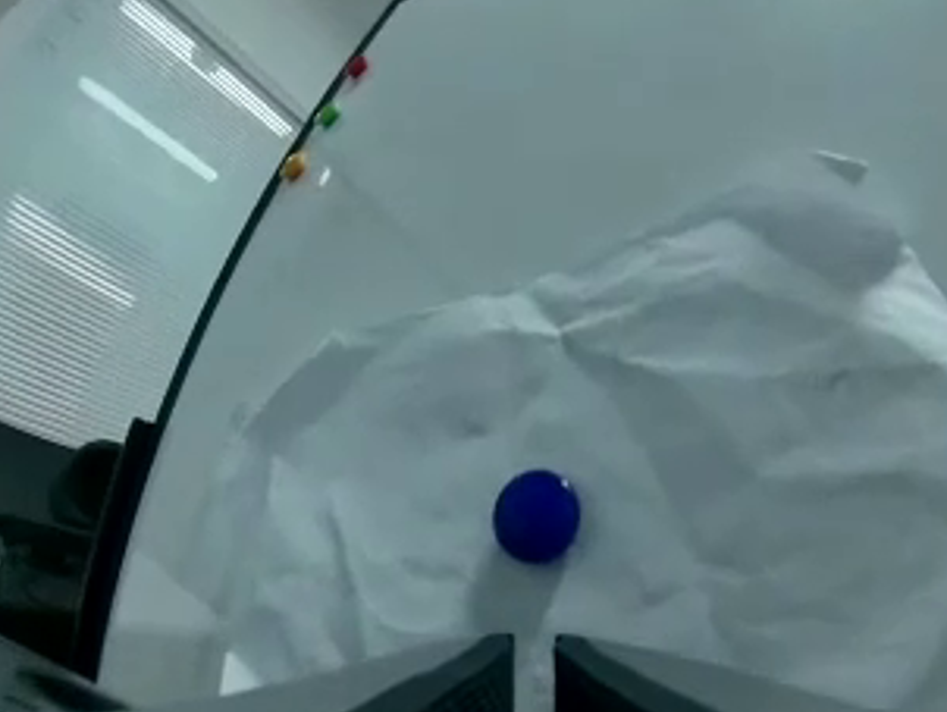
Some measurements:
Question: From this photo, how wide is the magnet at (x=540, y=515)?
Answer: 1.1 in

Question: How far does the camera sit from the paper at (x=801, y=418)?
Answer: 4.8 in

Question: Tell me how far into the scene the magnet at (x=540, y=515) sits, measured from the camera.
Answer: 5.6 in

